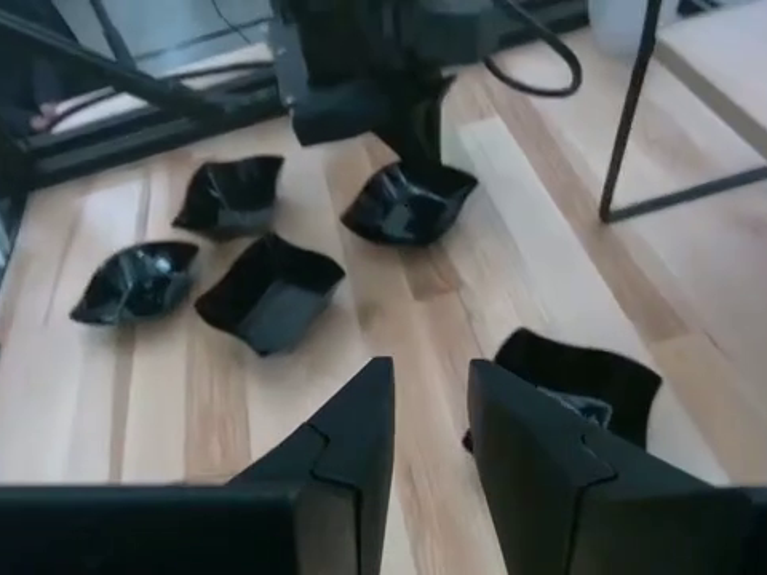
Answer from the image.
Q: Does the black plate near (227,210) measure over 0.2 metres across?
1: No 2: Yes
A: 1
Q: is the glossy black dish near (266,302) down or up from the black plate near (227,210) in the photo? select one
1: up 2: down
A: 2
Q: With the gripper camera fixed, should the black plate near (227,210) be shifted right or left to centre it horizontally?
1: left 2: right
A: 2
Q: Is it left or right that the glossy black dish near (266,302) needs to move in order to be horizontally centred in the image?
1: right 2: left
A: 1
